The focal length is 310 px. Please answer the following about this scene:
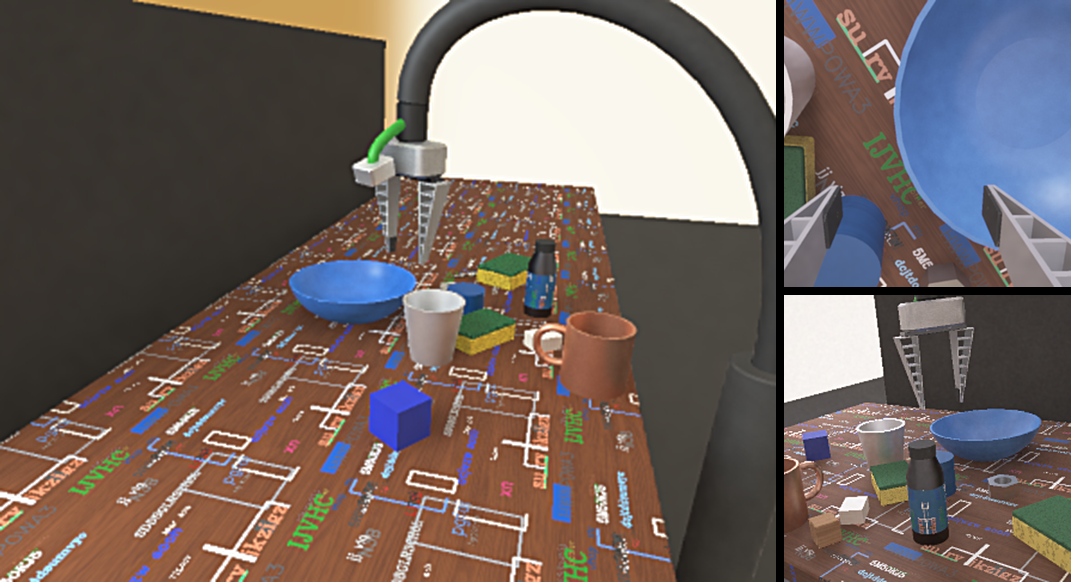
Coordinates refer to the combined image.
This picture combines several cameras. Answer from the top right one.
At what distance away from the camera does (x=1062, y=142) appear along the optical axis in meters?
0.230

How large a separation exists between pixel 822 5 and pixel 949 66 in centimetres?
9.1

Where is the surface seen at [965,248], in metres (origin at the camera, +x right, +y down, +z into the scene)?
(0.031, 0.087, 0.257)

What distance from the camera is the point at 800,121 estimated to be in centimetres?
21.6

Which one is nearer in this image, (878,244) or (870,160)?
(878,244)

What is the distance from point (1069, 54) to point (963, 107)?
0.258 ft

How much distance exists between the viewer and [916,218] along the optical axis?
246mm

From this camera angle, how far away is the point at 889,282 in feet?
0.862

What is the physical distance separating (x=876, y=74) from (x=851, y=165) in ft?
0.230

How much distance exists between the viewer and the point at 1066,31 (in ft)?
0.677

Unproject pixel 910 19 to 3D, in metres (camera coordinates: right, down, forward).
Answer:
(-0.012, -0.081, 0.202)

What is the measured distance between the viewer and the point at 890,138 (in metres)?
0.225

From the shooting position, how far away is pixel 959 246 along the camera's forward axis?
0.841ft

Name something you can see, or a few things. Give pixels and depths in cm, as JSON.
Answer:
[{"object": "bowl", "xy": [1007, 111], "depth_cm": 22.1}, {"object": "cylinder", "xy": [855, 247], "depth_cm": 19.0}]

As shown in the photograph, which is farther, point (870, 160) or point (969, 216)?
point (870, 160)

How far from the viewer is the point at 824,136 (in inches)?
8.69

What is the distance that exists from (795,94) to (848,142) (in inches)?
3.35
